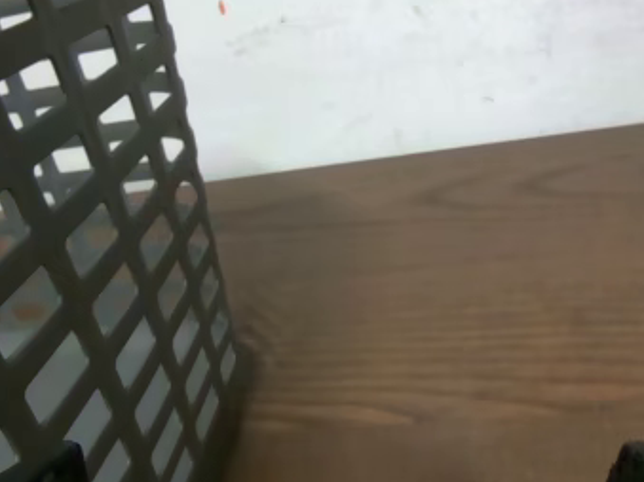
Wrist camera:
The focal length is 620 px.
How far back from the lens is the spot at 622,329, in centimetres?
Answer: 34.5 cm
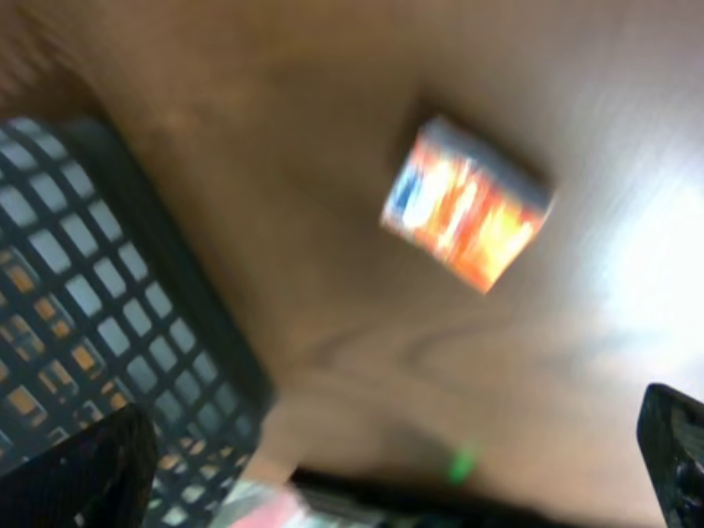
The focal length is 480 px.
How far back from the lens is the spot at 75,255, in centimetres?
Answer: 34.3 cm
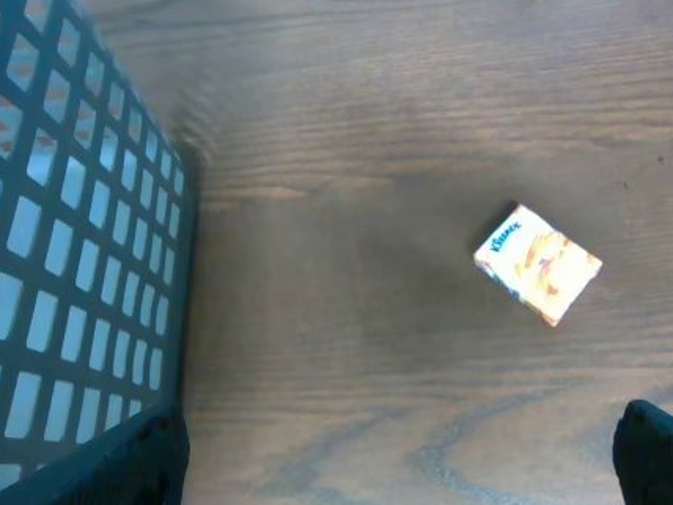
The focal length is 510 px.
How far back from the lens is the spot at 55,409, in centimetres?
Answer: 25.3 cm
